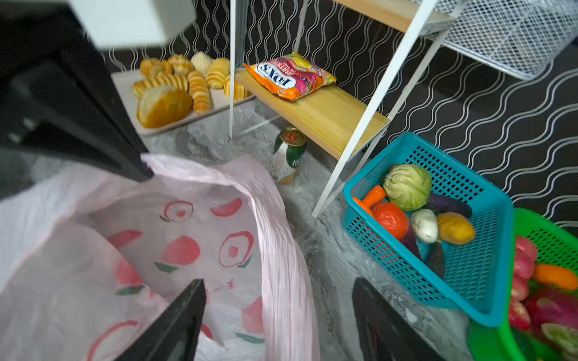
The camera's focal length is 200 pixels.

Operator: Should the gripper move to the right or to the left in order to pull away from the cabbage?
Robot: Left.
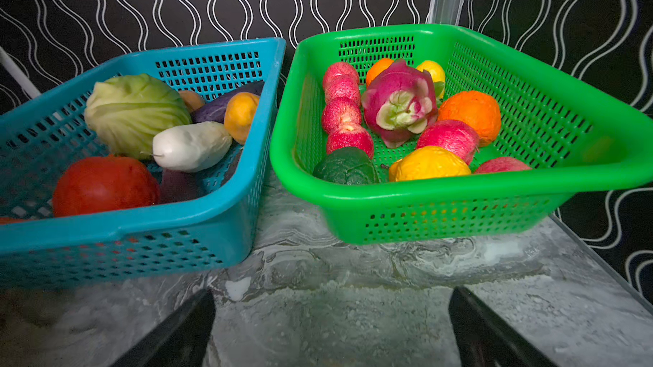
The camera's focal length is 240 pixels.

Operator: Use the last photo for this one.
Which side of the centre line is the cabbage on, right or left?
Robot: Left.
